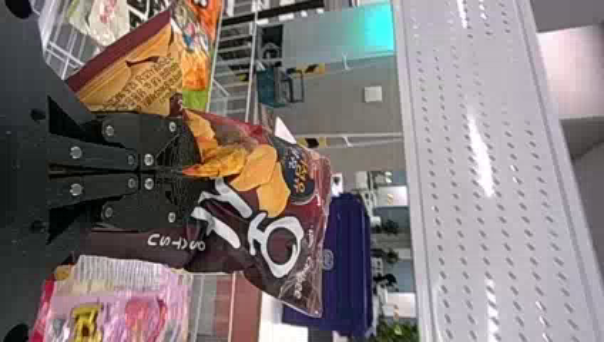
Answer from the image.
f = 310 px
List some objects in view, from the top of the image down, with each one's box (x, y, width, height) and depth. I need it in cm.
- white wire rack: [393, 0, 211, 342], 36.4 cm
- pink candy bag: [31, 256, 161, 86], 28.0 cm

